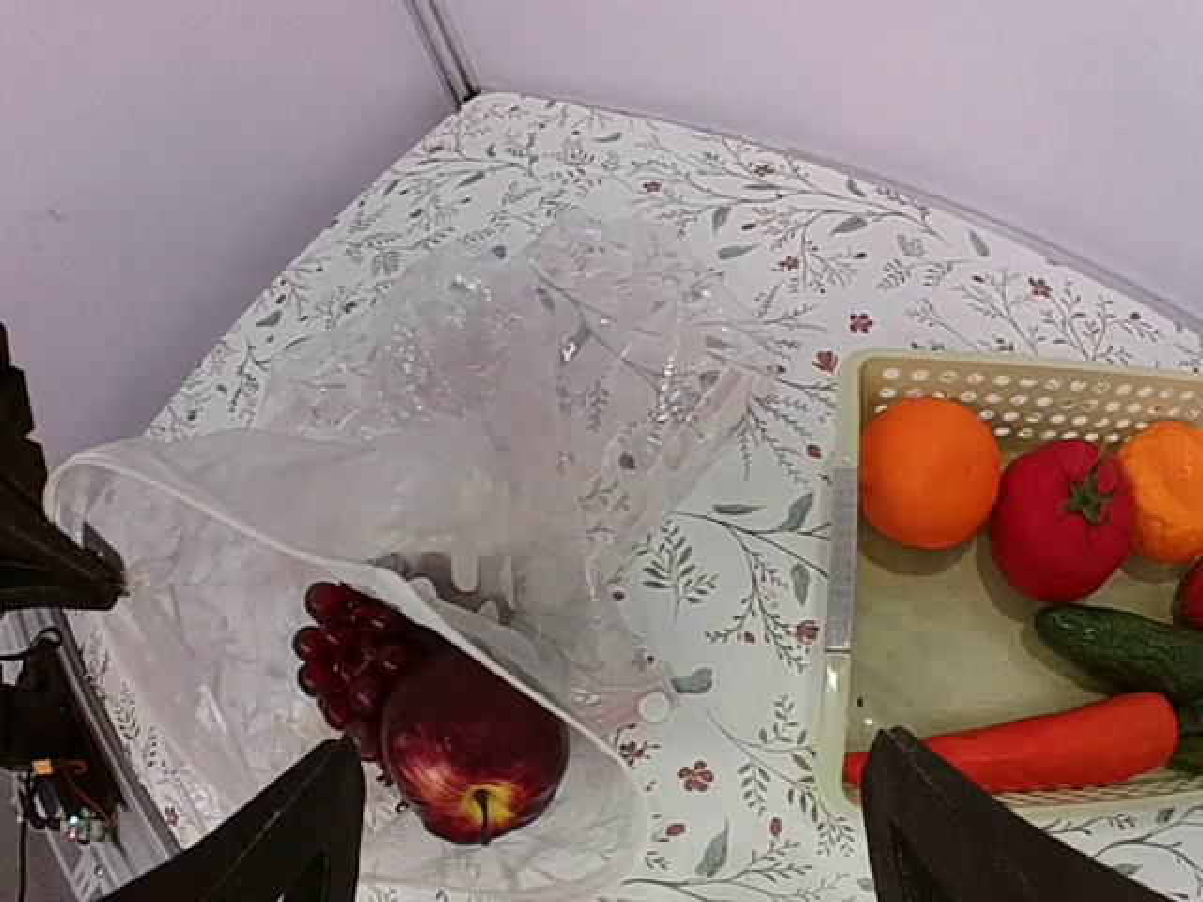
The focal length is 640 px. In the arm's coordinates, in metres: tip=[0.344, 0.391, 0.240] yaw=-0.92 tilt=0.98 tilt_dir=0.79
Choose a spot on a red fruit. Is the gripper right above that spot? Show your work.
Red fruit: at (1062, 517)
Going straight down, the gripper lands at: (711, 777)
Offset right in the image ≈ 0.178 m
Offset up in the image ≈ 0.087 m
Image right, in the arm's axes = (cos(yaw), sin(yaw)) = (cos(-0.92), sin(-0.92)) = (0.606, -0.796)
Image up, in the arm's axes = (-sin(yaw), cos(yaw)) = (0.796, 0.606)
Move = offset right · image right + offset up · image up = 0.178 · (0.606, -0.796) + 0.087 · (0.796, 0.606) = (0.177, -0.089) m
Goal = tip + move = (0.344, 0.391) + (0.177, -0.089) = (0.521, 0.302) m
Distance to move = √(0.177² + (-0.089)²) = 0.198 m
Lined up (within 0.02 m)? 0.198 ≥ 0.02, so no
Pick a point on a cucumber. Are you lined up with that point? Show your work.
Cucumber: at (1124, 649)
Going straight down, the gripper lands at: (711, 777)
Offset right in the image ≈ 0.211 m
Offset up in the image ≈ 0.023 m
Image right, in the arm's axes = (cos(yaw), sin(yaw)) = (cos(-0.92), sin(-0.92)) = (0.606, -0.796)
Image up, in the arm's axes = (-sin(yaw), cos(yaw)) = (0.796, 0.606)
Move = offset right · image right + offset up · image up = 0.211 · (0.606, -0.796) + 0.023 · (0.796, 0.606) = (0.146, -0.154) m
Goal = tip + move = (0.344, 0.391) + (0.146, -0.154) = (0.490, 0.237) m
Distance to move = √(0.146² + (-0.154)²) = 0.212 m
Lined up (within 0.02 m)? 0.212 ≥ 0.02, so no
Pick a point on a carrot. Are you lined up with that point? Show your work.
Carrot: at (1113, 741)
Going straight down, the gripper lands at: (711, 777)
Offset right in the image ≈ 0.195 m
Offset up in the image ≈ -0.019 m (measured in the arm's xy plane; from this camera angle, the point appears above the landing spot)
Image right, in the arm's axes = (cos(yaw), sin(yaw)) = (cos(-0.92), sin(-0.92)) = (0.606, -0.796)
Image up, in the arm's axes = (-sin(yaw), cos(yaw)) = (0.796, 0.606)
Move = offset right · image right + offset up · image up = 0.195 · (0.606, -0.796) + (-0.019) · (0.796, 0.606) = (0.103, -0.167) m
Goal = tip + move = (0.344, 0.391) + (0.103, -0.167) = (0.447, 0.224) m
Distance to move = √(0.103² + (-0.167)²) = 0.196 m
Lined up (within 0.02 m)? 0.196 ≥ 0.02, so no
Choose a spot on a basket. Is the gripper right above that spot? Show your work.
Basket: at (933, 649)
Going straight down, the gripper lands at: (711, 777)
Offset right in the image ≈ 0.120 m
Offset up in the image ≈ 0.050 m
Image right, in the arm's axes = (cos(yaw), sin(yaw)) = (cos(-0.92), sin(-0.92)) = (0.606, -0.796)
Image up, in the arm's axes = (-sin(yaw), cos(yaw)) = (0.796, 0.606)
Move = offset right · image right + offset up · image up = 0.120 · (0.606, -0.796) + 0.050 · (0.796, 0.606) = (0.113, -0.065) m
Goal = tip + move = (0.344, 0.391) + (0.113, -0.065) = (0.457, 0.326) m
Distance to move = √(0.113² + (-0.065)²) = 0.130 m
Lined up (within 0.02 m)? 0.130 ≥ 0.02, so no
